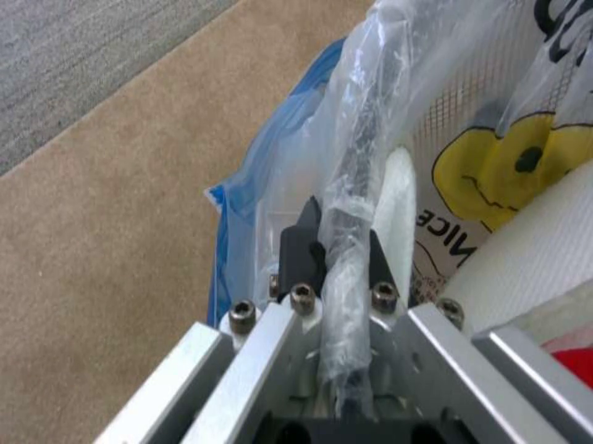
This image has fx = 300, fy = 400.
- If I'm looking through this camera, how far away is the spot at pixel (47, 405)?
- ~35.4cm
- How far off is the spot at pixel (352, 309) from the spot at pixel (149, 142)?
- ~53.1cm
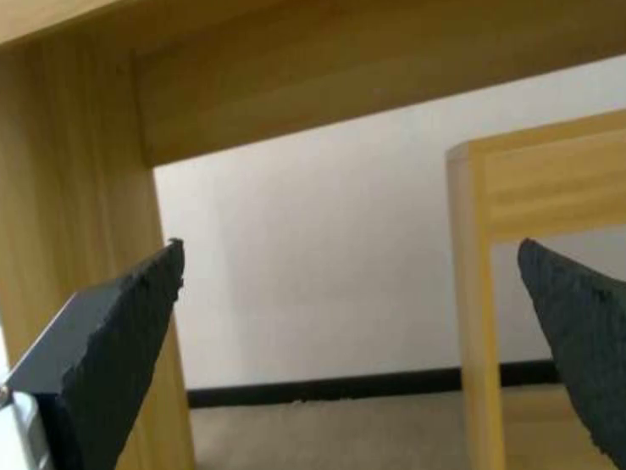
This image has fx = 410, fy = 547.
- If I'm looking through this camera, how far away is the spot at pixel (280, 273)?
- ~116.7cm
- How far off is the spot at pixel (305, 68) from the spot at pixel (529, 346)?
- ~74.7cm
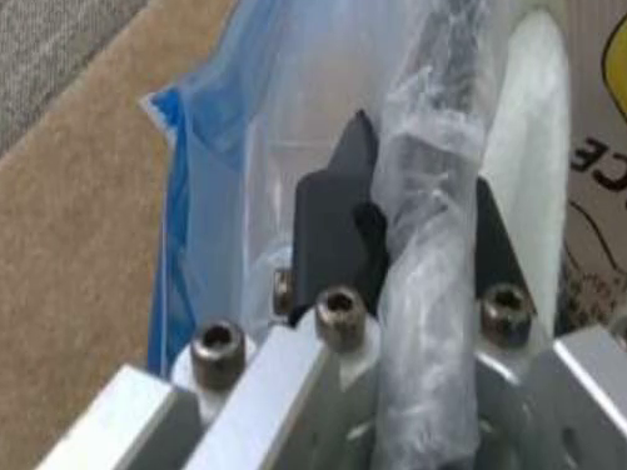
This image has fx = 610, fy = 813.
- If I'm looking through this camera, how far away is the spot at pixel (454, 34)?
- ~11.5cm
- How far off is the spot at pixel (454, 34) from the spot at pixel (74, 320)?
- ~38.6cm
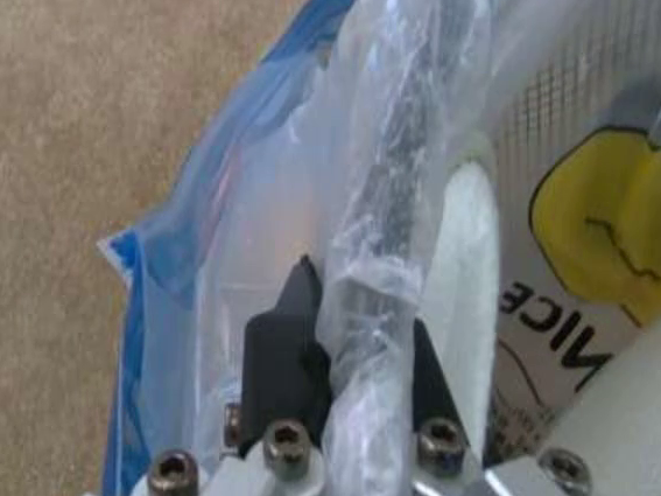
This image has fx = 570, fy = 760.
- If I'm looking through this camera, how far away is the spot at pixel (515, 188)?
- ~18.8cm
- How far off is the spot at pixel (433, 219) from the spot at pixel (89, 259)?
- ~36.4cm
